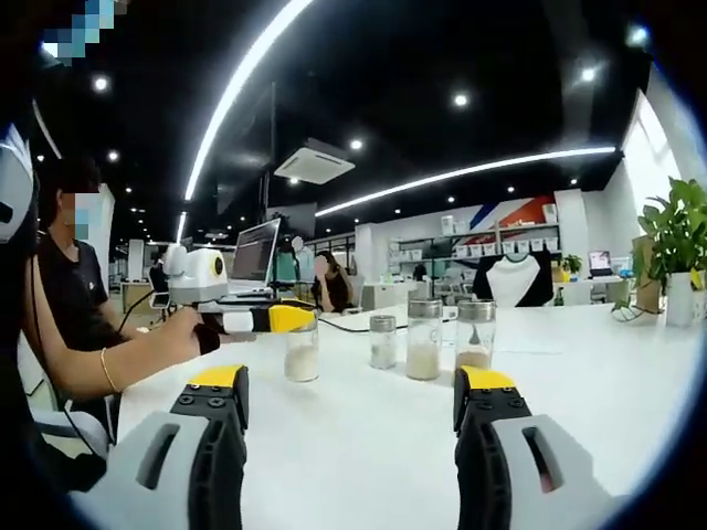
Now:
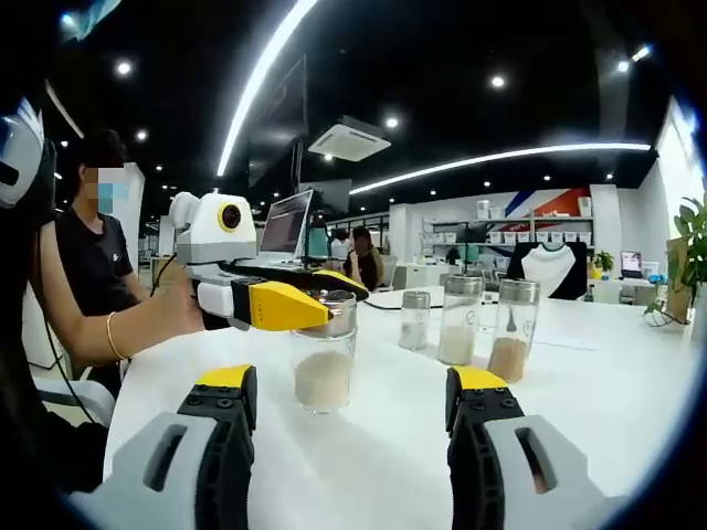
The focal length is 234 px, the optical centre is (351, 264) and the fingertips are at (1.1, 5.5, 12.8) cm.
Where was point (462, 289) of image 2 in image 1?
[423, 312]
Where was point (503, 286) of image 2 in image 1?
[461, 307]
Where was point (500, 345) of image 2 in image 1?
[462, 358]
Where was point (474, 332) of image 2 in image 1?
[438, 349]
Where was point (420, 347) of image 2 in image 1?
[390, 365]
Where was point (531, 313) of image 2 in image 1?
[489, 328]
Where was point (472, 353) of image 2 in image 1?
[438, 368]
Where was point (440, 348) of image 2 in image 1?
[407, 365]
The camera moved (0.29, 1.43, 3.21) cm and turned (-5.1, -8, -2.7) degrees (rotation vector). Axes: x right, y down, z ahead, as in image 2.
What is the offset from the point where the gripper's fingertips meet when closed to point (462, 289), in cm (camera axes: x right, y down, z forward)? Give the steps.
In image 1: (423, 312)
Lens distortion: small
With the camera's turn undone = (423, 312) rotated by (5.1, 8, 2.7) degrees = (457, 297)
Disparity in y = 297 - 289 = 8 px, too small to triangulate
Depth by eye ≈ 27.3 cm
Right of the camera ≈ 14.2 cm
Down from the camera ≈ 3.2 cm
From the fingertips = (right, down, depth) - fingertips = (14.2, 3.2, 27.3) - (1.1, 5.5, 12.8) = (13.1, -2.3, 14.5) cm
Between the fingers? no
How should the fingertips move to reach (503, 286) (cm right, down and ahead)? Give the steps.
In image 1: (461, 307)
Lens distortion: too large to triangulate
Depth by eye ≈ 23.1 cm
Right of the camera ≈ 17.8 cm
Down from the camera ≈ 2.6 cm
From the fingertips = (right, down, depth) - fingertips = (17.8, 2.6, 23.1) - (1.1, 5.5, 12.8) = (16.7, -2.9, 10.3) cm
Between the fingers? no
